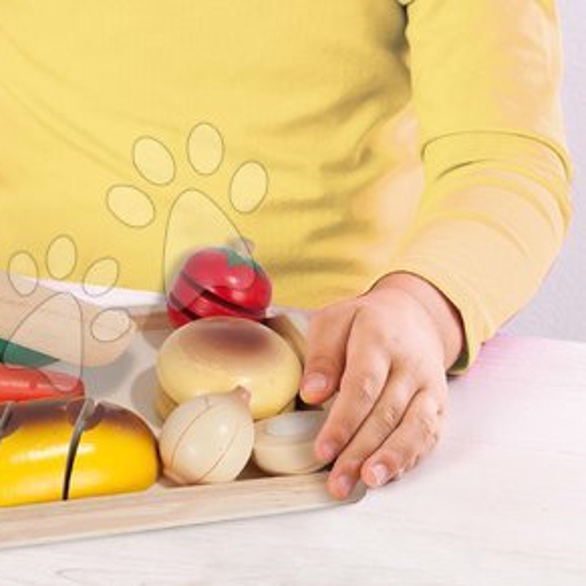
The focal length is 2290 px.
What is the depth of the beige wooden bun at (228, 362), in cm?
102.2
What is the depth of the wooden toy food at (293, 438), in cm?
98.5
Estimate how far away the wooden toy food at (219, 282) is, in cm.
109.7
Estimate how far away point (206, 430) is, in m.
0.97
